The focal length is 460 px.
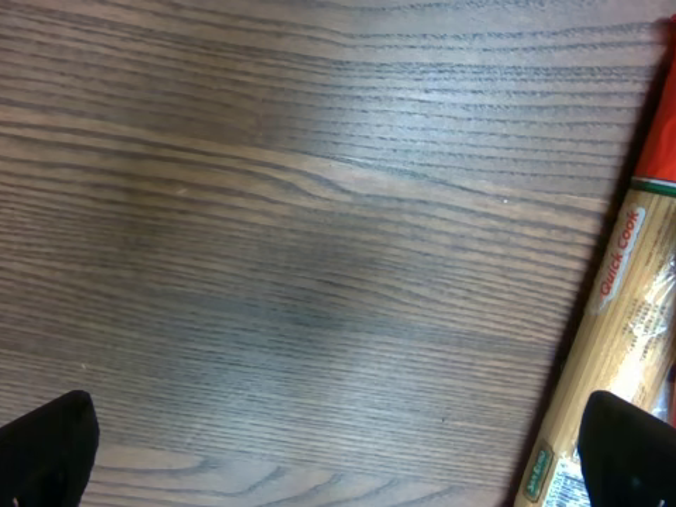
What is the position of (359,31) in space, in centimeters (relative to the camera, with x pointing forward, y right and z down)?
(18.8, 0.9, -9.1)

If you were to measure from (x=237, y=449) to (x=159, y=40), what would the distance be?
199 millimetres

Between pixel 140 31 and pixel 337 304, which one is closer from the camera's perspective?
pixel 140 31

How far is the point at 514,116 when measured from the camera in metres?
0.20

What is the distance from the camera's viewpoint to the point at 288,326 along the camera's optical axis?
221 mm

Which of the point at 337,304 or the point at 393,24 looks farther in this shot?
the point at 337,304

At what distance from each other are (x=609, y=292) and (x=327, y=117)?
147 millimetres

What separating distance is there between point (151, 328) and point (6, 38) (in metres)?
0.14

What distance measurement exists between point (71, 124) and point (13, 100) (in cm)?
2.5

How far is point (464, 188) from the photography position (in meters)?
0.21

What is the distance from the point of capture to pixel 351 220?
8.21 inches

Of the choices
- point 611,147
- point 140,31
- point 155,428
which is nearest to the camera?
point 140,31

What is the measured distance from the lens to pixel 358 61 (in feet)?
0.63

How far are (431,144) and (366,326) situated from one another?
0.09 m

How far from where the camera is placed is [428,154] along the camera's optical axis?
202 mm

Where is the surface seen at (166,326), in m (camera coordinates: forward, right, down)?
(0.218, -0.082, 0.035)

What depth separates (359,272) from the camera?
0.706 ft

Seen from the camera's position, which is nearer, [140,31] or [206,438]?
[140,31]

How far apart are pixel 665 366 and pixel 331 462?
164 millimetres

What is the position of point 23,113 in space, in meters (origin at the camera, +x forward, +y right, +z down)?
(0.190, -0.134, -0.059)

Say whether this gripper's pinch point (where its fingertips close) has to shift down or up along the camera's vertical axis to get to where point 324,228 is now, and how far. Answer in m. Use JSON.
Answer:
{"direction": "up", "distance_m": 0.045}

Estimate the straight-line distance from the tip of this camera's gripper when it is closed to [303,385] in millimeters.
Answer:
139

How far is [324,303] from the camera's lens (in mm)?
219

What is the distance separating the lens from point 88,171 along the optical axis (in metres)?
0.20

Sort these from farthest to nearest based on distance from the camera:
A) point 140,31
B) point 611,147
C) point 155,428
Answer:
point 155,428
point 611,147
point 140,31

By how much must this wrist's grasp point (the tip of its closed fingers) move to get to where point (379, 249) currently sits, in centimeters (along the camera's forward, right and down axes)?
(11.8, 2.1, -3.6)

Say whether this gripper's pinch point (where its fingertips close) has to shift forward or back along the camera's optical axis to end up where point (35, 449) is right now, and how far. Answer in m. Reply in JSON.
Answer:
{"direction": "back", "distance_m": 0.019}
